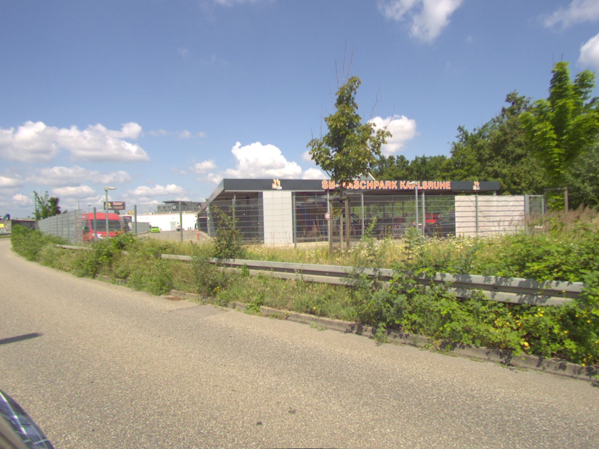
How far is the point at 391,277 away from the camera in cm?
549

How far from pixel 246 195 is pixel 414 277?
21261mm

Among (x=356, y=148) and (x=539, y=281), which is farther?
(x=356, y=148)

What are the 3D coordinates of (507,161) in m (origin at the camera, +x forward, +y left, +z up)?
(33.76, -19.02, 5.56)

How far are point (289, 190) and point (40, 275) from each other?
1272cm

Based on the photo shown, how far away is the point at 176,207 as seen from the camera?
49.9ft

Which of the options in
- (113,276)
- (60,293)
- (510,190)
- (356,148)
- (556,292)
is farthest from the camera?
(510,190)

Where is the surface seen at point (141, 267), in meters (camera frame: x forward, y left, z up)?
(10.10, 4.24, -1.13)

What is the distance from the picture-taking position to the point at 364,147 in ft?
27.9

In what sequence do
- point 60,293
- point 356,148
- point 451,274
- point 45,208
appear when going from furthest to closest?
point 45,208, point 60,293, point 356,148, point 451,274

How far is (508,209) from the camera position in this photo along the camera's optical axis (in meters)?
15.2

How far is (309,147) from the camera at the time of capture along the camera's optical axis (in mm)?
9479

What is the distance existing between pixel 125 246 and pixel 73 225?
978cm

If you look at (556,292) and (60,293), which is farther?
(60,293)

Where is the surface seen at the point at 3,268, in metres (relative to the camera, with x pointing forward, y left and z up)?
(16.48, 12.87, -1.87)

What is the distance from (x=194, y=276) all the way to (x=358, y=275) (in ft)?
13.6

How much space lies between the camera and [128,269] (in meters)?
10.5

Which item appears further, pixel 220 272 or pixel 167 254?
pixel 167 254

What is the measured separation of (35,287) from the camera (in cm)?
1047

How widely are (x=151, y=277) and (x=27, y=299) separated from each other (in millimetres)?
2692

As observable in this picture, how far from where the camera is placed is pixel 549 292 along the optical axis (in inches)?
168

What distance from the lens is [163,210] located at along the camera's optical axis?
50.4ft

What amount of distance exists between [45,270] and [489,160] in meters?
33.8
